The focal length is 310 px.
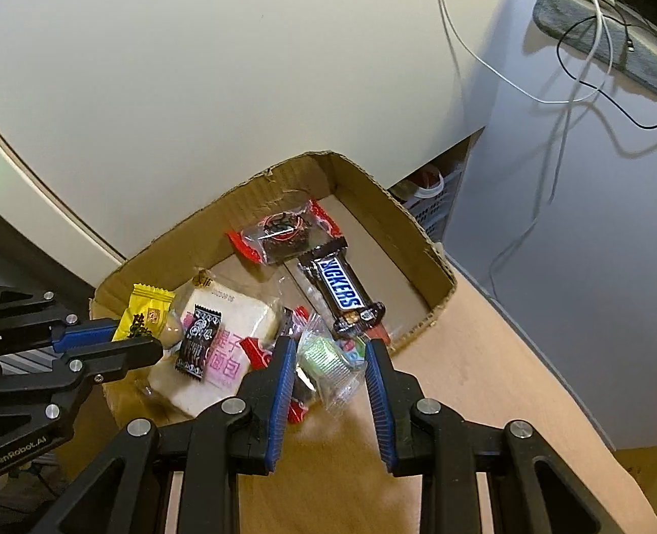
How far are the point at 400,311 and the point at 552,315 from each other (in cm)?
65.0

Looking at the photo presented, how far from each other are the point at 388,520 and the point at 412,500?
0.077 feet

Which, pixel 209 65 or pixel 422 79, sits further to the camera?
pixel 422 79

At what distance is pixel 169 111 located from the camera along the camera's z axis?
19.9 centimetres

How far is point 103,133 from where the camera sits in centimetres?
17.3

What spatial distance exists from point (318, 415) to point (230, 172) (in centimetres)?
23.0

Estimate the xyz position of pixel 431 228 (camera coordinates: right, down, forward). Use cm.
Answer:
(27.1, -10.3, 79.7)

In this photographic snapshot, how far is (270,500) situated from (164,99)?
1.027ft

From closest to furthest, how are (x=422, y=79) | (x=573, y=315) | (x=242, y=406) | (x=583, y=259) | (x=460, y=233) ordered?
1. (x=242, y=406)
2. (x=422, y=79)
3. (x=583, y=259)
4. (x=573, y=315)
5. (x=460, y=233)

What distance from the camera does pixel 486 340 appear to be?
22.3cm

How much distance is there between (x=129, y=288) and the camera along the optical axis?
24.8cm

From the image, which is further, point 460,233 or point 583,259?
point 460,233

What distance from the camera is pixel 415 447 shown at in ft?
0.217

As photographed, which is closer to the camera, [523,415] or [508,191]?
[523,415]

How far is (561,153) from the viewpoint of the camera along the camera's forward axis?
41.0 centimetres

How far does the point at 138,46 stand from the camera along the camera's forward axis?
0.472ft

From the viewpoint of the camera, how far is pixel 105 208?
21.6cm

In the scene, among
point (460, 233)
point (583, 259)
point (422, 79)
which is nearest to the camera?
point (422, 79)

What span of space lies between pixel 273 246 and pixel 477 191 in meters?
0.604

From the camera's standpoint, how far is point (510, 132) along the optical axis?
492 mm

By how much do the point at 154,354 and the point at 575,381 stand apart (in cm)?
97.9

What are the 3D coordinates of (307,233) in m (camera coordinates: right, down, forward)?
(-0.017, -0.028, 0.262)

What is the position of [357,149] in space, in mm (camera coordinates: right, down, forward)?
(36, -146, 373)
